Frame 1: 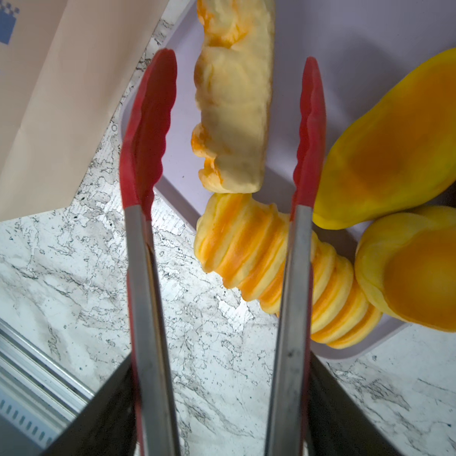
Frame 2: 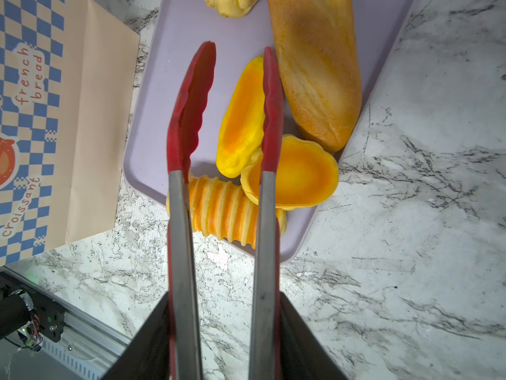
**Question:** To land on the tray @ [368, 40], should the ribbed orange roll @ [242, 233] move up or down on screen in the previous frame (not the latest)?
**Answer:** up

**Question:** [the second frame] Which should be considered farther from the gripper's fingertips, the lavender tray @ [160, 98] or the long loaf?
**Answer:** lavender tray

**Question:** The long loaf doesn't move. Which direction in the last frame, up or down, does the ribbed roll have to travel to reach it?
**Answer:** up

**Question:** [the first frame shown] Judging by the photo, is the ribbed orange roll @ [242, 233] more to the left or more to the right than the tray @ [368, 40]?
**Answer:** left

